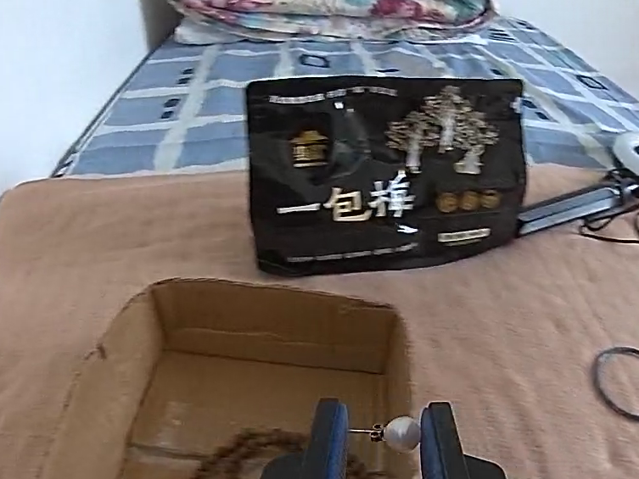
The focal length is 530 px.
Input: How broad is the black snack bag (inches)? Format: JSON
Output: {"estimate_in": 6.2}
Input: Compare the depth of the black snack bag and the cardboard box near (200, 363). Which is farther? Format: JSON
Output: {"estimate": "black snack bag"}
